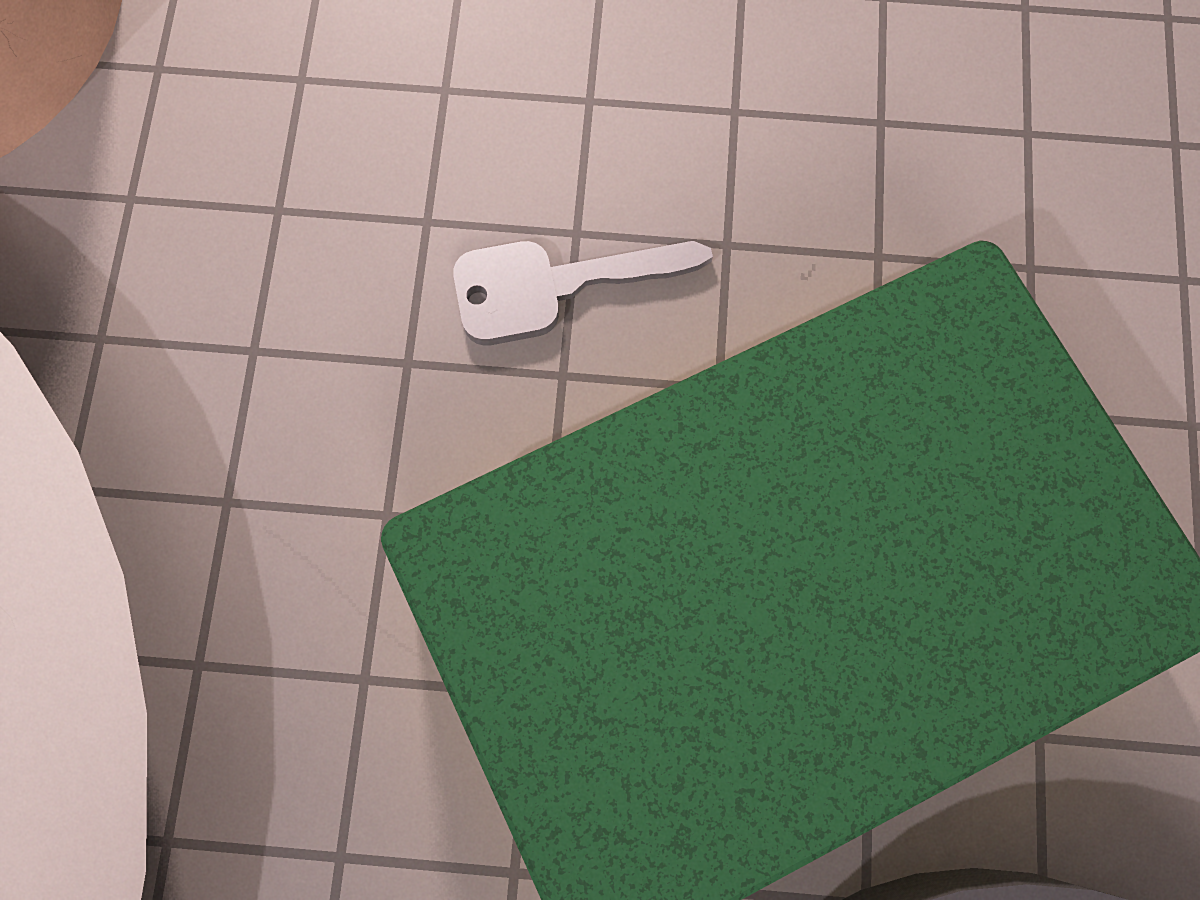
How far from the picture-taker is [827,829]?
0.529ft

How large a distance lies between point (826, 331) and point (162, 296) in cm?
12.7

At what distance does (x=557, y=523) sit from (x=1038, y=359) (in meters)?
0.083

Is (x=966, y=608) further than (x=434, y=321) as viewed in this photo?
No

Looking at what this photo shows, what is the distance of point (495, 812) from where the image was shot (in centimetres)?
19.0

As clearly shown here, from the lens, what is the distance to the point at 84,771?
174 mm

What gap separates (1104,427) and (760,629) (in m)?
0.065

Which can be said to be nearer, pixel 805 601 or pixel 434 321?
pixel 805 601

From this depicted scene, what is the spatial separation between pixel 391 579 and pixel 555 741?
51 millimetres

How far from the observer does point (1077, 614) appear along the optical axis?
0.556 ft

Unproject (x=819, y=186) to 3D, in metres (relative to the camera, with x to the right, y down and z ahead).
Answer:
(0.044, -0.053, 0.221)

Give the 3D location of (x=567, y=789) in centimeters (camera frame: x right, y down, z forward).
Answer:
(-0.5, 5.0, 16.3)

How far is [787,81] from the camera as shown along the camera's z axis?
227mm

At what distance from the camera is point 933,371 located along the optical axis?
0.180m

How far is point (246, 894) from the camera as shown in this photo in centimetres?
18.6

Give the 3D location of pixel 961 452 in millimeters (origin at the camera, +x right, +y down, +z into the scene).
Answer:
(58, 0, 176)

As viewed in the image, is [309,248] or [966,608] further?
[309,248]

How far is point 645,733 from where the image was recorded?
0.165 metres

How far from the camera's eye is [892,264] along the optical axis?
21.6 cm

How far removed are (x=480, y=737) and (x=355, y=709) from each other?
0.127 ft

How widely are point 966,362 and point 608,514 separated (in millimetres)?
64
